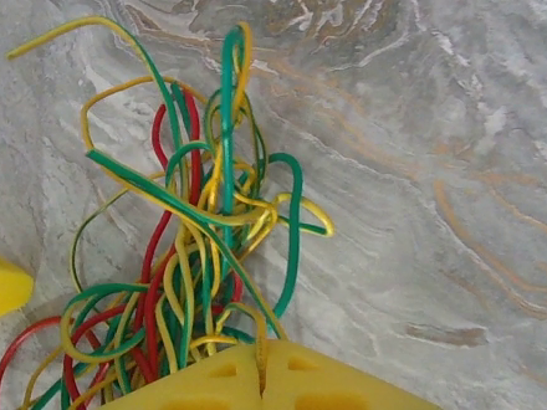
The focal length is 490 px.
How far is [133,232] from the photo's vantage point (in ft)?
0.638

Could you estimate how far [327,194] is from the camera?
17.4cm

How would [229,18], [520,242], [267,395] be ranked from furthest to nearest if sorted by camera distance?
[229,18] → [520,242] → [267,395]

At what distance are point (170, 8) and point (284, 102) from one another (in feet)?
0.220

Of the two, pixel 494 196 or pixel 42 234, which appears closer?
pixel 494 196

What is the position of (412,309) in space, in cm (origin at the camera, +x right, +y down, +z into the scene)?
(4.5, 3.4, 16.3)

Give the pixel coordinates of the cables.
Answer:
[193, 234]

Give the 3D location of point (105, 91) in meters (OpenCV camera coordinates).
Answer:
(-0.073, -0.049, 0.205)

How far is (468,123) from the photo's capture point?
0.163 m

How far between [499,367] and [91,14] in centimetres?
21.1

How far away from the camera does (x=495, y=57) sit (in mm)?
162

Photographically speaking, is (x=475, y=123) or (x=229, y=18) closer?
(x=475, y=123)

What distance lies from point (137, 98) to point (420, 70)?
0.113 meters

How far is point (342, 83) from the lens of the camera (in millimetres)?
176

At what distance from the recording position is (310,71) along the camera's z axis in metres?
0.180

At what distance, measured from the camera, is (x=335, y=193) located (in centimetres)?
17.3

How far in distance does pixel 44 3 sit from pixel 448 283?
0.212 meters

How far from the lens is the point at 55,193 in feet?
0.680
